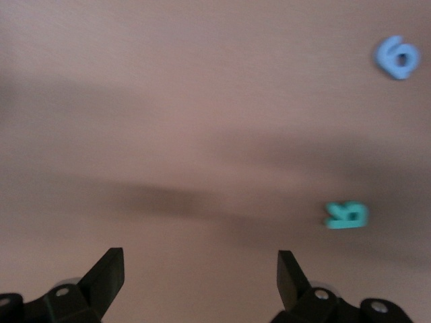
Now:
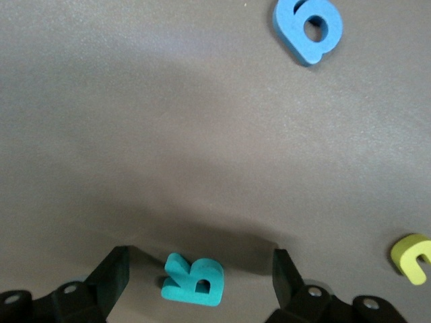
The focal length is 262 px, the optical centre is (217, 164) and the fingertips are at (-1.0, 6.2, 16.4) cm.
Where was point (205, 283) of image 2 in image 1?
[354, 214]
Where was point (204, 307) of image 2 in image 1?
[357, 228]
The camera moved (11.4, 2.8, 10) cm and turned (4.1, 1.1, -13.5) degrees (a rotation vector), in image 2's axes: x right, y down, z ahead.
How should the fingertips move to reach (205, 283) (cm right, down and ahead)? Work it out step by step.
In image 1: (354, 214)
Lens distortion: small
Without the rotation = (354, 214) rotated by (-4.1, -1.1, 13.5) degrees = (333, 264)
Parallax in x = 333 - 205 = 128 px
Pixels from centre = 333 - 217 = 116 px
Depth = (focal length × move right - pixels from centre × move ahead) / parallax = (262 × 11.4 - 116 × 10) / 128 = (2986.8 - 1160) / 128 = 1826.8 / 128 = 14.3 cm
Right of the camera = (x - centre x) × depth / focal length = (205 - 217) × 14.3 / 262 = -0.7 cm
Down from the camera = (y - centre y) × depth / focal length = (283 - 164) × 14.3 / 262 = 6.5 cm
Offset = (right, down, depth) - fingertips = (-0.7, 6.5, 14.3) - (-1.0, 6.2, 16.4) = (0.3, 0.3, -2.1) cm
Between the fingers? yes
